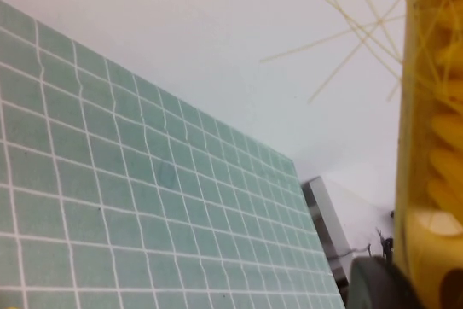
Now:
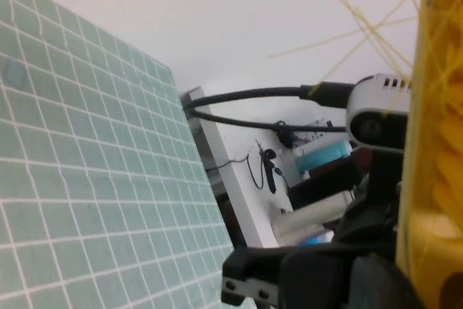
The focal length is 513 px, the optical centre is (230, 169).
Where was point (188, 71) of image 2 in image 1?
[310, 162]
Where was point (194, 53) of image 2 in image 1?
[317, 146]
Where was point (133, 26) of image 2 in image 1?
[262, 125]
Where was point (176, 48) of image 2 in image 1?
[300, 142]
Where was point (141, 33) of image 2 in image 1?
[269, 131]
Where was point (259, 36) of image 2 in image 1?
[381, 129]
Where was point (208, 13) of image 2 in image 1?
[332, 111]
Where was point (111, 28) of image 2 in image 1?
[242, 128]
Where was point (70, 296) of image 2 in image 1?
out of view
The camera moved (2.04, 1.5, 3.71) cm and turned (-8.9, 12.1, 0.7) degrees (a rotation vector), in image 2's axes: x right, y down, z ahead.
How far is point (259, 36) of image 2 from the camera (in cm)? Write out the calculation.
Same point in image 1: (381, 129)
Lens distortion: small
Without the rotation = (381, 129) rotated by (8.9, -12.1, -0.7) degrees = (270, 49)
Disparity in y = 49 − 36 = 13 px
Pixels from centre = 49 − 169 = -120 px
Depth = (focal length × move down − pixels from centre × move ahead) / disparity = (513 × 1.5 − (-120) × 3.71) / 13 = (769.5 − (-445.2)) / 13 = 1214.7 / 13 = 93.4 cm
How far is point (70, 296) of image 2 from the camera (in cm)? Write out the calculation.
Same point in image 1: out of view, so can't triangulate
Depth by eye ≈ 47.3 cm
